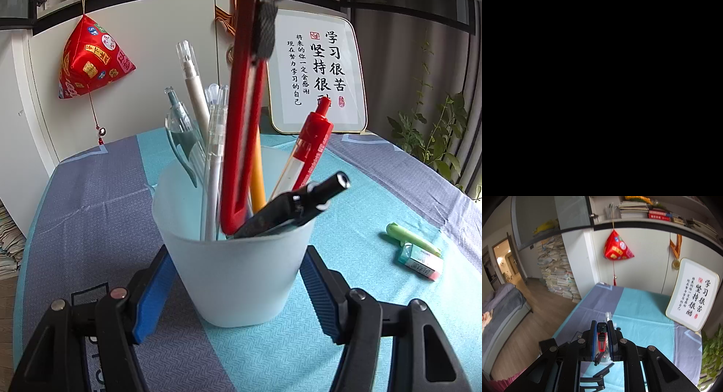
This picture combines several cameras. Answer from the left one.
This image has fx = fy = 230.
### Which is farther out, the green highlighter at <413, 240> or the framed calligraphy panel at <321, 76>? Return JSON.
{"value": "framed calligraphy panel"}

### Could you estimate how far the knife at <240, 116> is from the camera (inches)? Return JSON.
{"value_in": 2.7}

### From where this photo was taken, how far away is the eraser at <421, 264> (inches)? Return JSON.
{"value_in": 5.6}

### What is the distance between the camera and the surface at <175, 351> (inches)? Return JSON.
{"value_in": 4.5}

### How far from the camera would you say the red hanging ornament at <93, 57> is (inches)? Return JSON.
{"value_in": 12.0}

